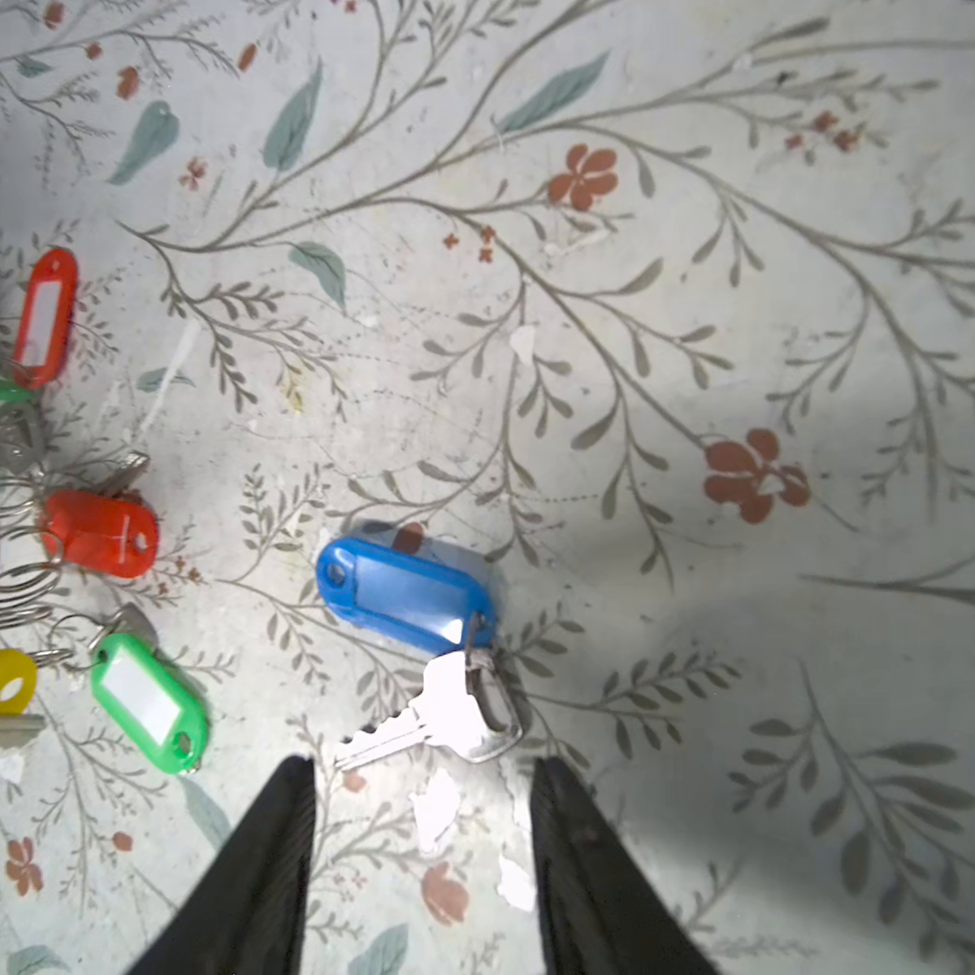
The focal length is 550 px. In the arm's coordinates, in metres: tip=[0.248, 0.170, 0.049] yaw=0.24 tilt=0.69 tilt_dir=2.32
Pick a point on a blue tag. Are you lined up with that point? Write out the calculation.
Blue tag: pixel (401, 603)
Where the gripper would land if it went straight down: (476, 722)
Offset right in the image ~ -0.018 m
Offset up in the image ~ 0.026 m
Image right, in the arm's axes = (cos(yaw), sin(yaw)) = (cos(0.24), sin(0.24)) = (0.971, 0.238)
Image up, in the arm's axes = (-sin(yaw), cos(yaw)) = (-0.238, 0.971)
Move = offset right * image right + offset up * image up = -0.018 * (0.971, 0.238) + 0.026 * (-0.238, 0.971) = (-0.024, 0.021) m
Goal = tip + move = (0.248, 0.170) + (-0.024, 0.021) = (0.224, 0.191) m
Length of the move = sqrt((-0.024)**2 + 0.021**2) = 0.032 m
Lined up (within 0.02 m)? 0.032 >= 0.02, so no
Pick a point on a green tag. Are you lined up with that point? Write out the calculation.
Green tag: pixel (148, 706)
Where the gripper would land if it went straight down: (476, 722)
Offset right in the image ~ -0.102 m
Offset up in the image ~ -0.006 m (measured in the arm's xy plane; from this camera angle, the point appears above the landing spot)
Image right, in the arm's axes = (cos(yaw), sin(yaw)) = (cos(0.24), sin(0.24)) = (0.971, 0.238)
Image up, in the arm's axes = (-sin(yaw), cos(yaw)) = (-0.238, 0.971)
Move = offset right * image right + offset up * image up = -0.102 * (0.971, 0.238) + (-0.006) * (-0.238, 0.971) = (-0.098, -0.030) m
Goal = tip + move = (0.248, 0.170) + (-0.098, -0.030) = (0.150, 0.140) m
Length of the move = sqrt((-0.098)**2 + (-0.030)**2) = 0.102 m
Lined up (within 0.02 m)? 0.102 >= 0.02, so no
